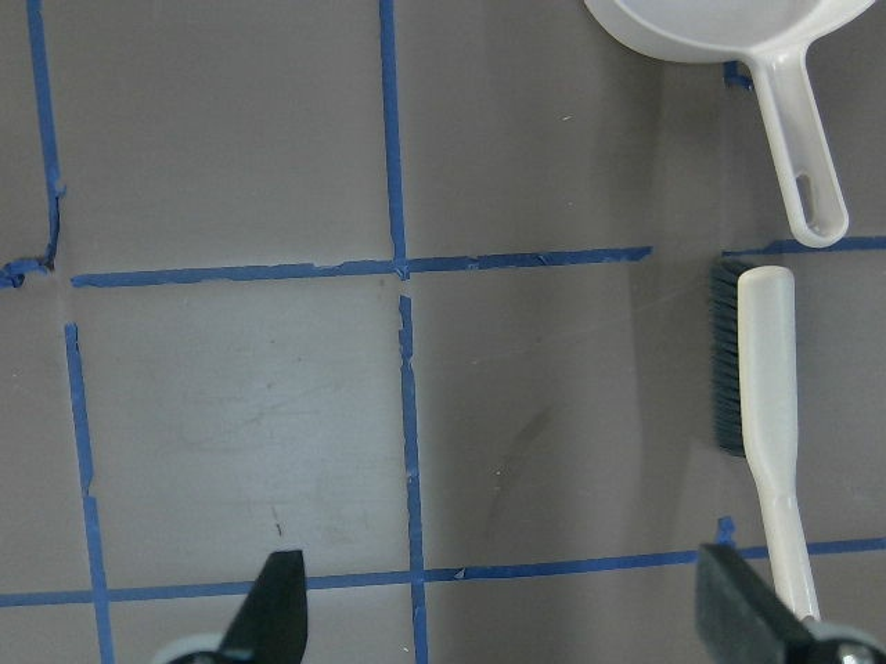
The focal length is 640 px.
Test item: indicate whether the brush at <752, 298> is located left or right of the gripper. Answer: For the brush at <752, 298>, it's right.
To line the tool tip up with the brush at <752, 298>, do you move up or down in the image? Answer: That's a move up.
